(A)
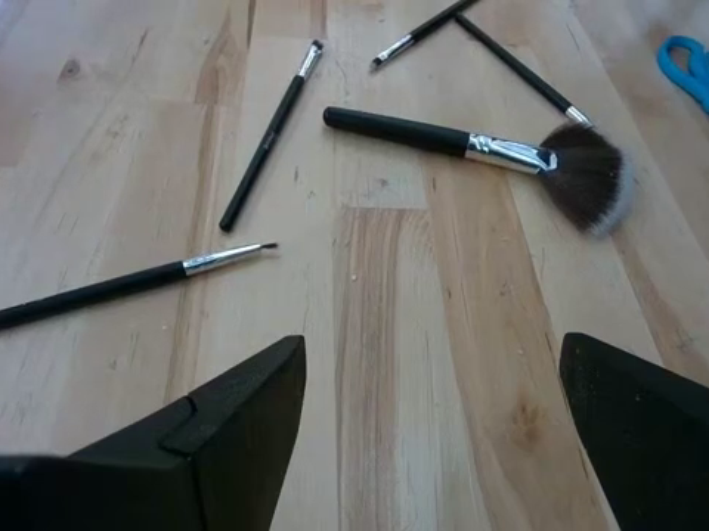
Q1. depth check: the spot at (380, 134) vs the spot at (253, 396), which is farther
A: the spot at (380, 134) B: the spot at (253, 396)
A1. A

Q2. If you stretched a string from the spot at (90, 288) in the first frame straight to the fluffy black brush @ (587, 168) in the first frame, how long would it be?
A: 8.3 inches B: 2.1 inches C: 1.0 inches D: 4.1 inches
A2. A

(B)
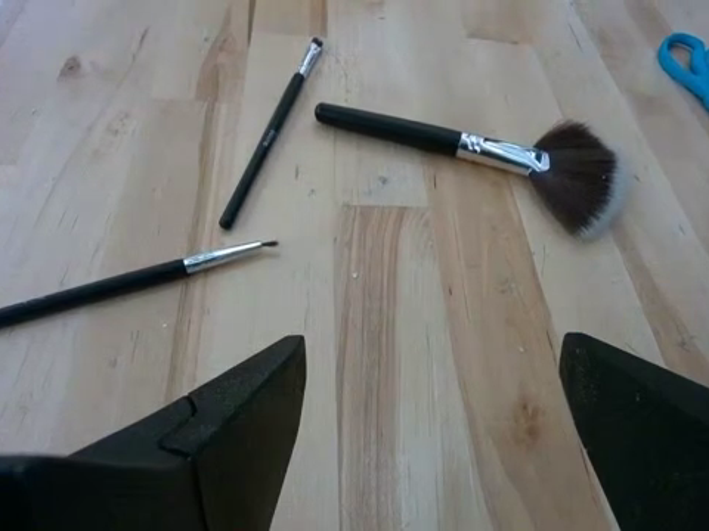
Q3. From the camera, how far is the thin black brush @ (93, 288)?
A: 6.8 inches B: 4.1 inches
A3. A

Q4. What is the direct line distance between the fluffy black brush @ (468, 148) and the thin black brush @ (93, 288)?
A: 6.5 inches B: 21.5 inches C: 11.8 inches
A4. A

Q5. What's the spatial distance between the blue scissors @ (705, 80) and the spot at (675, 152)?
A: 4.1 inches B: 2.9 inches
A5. B

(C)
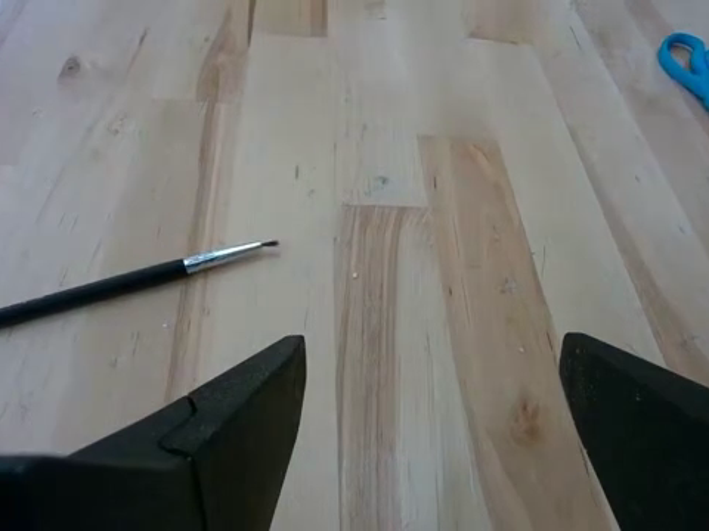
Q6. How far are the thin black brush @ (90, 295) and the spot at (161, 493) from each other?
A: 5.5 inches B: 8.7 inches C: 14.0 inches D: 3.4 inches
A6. A

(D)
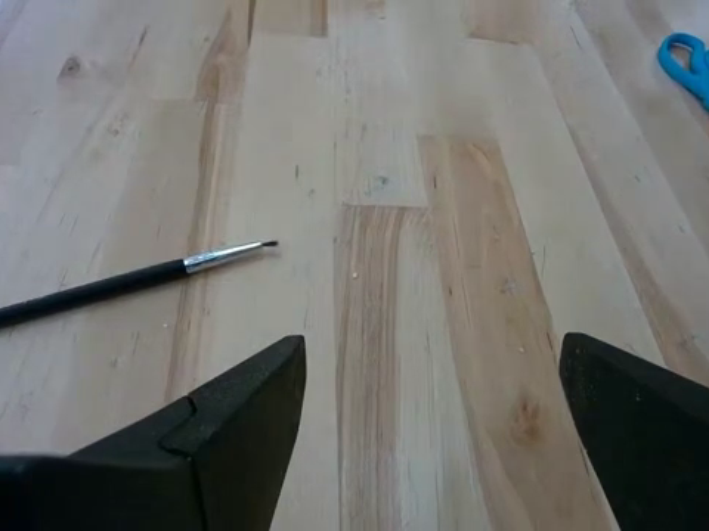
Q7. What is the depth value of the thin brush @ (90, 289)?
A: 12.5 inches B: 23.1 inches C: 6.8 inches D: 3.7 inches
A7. C

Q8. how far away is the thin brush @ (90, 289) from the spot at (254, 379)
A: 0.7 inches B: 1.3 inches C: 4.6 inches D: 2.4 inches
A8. C

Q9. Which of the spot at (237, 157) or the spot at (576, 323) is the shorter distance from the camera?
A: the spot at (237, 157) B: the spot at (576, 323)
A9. B

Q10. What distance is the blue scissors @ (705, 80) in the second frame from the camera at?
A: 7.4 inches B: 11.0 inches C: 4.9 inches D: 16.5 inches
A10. B

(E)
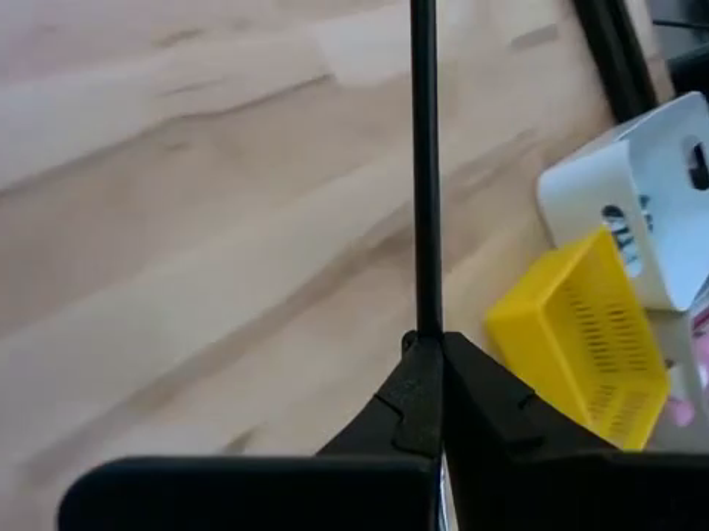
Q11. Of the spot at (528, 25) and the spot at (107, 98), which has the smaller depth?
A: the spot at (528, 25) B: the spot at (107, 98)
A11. B

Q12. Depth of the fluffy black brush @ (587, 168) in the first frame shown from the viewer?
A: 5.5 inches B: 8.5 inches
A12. B

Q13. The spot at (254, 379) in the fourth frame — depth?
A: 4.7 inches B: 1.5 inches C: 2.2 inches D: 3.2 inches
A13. D

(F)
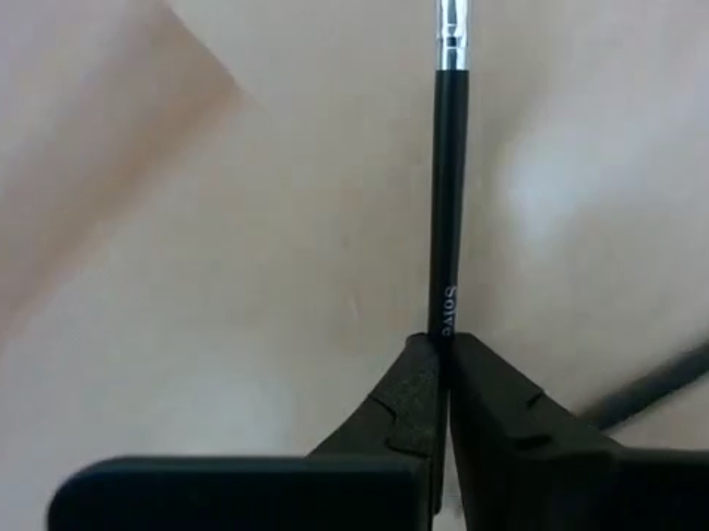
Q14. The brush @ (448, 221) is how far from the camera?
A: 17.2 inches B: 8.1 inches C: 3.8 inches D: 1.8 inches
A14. C

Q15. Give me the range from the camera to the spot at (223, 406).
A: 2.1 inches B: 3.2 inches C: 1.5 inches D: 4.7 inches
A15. D

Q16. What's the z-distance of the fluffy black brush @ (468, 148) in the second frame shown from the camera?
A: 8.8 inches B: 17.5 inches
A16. A

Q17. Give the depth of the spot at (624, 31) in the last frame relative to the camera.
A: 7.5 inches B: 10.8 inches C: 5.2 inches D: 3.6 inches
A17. D

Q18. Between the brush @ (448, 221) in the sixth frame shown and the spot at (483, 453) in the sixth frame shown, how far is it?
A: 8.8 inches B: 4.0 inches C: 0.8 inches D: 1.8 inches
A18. D

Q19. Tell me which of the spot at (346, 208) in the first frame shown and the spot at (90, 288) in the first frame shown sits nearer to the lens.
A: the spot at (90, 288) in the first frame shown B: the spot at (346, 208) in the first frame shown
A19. A

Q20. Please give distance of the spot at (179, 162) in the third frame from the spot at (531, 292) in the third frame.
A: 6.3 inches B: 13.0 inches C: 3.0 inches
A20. A

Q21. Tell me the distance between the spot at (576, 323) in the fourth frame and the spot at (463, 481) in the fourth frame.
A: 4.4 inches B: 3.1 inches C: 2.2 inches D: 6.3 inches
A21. B

